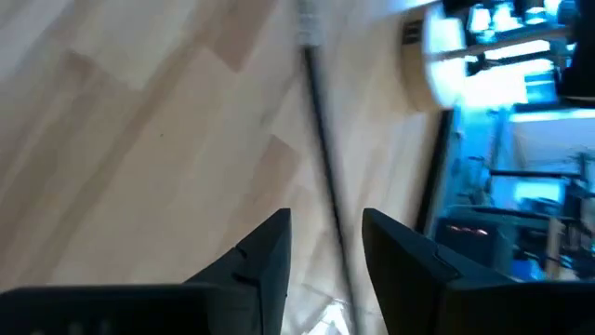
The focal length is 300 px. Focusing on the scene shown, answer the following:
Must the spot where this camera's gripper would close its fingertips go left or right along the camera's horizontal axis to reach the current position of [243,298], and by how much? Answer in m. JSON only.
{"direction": "left", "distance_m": 0.020}

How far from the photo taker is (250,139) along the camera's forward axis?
0.715ft

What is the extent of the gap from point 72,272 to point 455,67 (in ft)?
1.61

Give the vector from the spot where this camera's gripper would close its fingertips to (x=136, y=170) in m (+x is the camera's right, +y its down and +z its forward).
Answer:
(-0.101, -0.017, 0.053)

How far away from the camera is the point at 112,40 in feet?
0.50

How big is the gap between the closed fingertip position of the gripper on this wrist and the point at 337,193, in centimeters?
18.8

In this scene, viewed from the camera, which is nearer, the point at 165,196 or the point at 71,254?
the point at 71,254

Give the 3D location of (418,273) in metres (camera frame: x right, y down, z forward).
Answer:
(0.026, 0.023, 0.067)

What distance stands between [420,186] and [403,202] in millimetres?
58

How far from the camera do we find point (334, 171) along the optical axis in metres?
0.29

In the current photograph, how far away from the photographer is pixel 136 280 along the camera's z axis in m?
0.16

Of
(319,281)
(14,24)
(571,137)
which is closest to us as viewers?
(14,24)

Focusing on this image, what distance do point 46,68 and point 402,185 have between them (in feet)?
1.21

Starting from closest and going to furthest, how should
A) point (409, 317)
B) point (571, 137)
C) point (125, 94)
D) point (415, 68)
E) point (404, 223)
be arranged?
point (409, 317)
point (125, 94)
point (415, 68)
point (404, 223)
point (571, 137)

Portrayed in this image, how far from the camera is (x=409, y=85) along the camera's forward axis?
38.3 centimetres

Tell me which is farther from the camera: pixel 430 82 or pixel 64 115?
pixel 430 82

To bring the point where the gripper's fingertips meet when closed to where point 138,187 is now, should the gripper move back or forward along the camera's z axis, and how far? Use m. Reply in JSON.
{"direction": "forward", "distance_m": 0.054}

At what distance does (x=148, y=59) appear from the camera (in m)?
0.17

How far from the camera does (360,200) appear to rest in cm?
32.6

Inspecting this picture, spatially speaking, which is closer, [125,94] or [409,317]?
[409,317]

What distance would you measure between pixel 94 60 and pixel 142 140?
4.4 cm

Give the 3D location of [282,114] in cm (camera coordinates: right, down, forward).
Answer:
(-1.6, -4.2, 24.0)

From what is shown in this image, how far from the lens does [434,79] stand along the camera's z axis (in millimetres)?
385

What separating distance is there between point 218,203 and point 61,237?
0.08 meters

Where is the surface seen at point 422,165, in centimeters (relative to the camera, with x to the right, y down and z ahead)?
(17.8, -0.5, 44.7)

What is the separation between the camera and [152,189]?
169 mm
